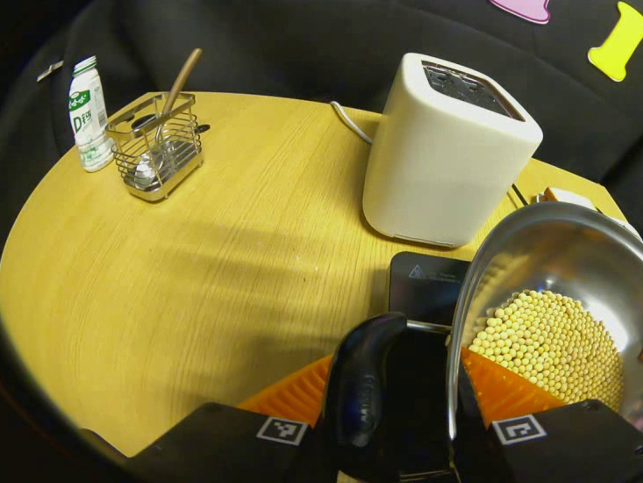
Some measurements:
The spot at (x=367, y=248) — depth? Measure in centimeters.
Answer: Roughly 27.6 centimeters
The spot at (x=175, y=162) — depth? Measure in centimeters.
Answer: Roughly 28.3 centimeters
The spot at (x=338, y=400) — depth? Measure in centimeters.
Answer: Roughly 8.6 centimeters
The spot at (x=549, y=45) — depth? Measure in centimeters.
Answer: Roughly 29.7 centimeters
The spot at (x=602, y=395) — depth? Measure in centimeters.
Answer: Roughly 10.3 centimeters
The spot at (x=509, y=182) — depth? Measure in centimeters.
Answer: Roughly 19.0 centimeters
